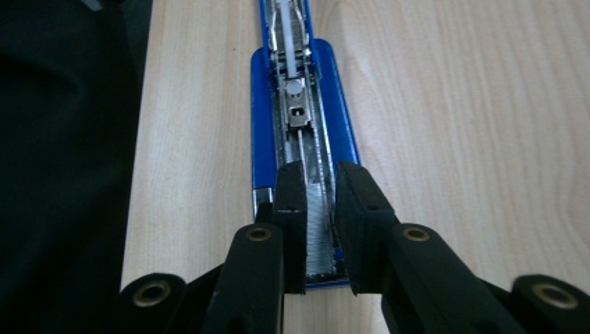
How far is point (x=489, y=189) from where the picture was taken? -> About 153 millimetres from the camera.
How far back from the lens is point (x=447, y=176)? -> It's 157 millimetres away.
Tell me which of point (x=246, y=157) and point (x=448, y=249) is more distant from the lens. -> Point (x=246, y=157), I'd say.
I'd like to know the distance between point (x=447, y=176) and point (x=466, y=137). -> The distance is about 25 millimetres.
Camera distance of point (x=466, y=137)? -> Point (x=466, y=137) sits about 161 millimetres away.
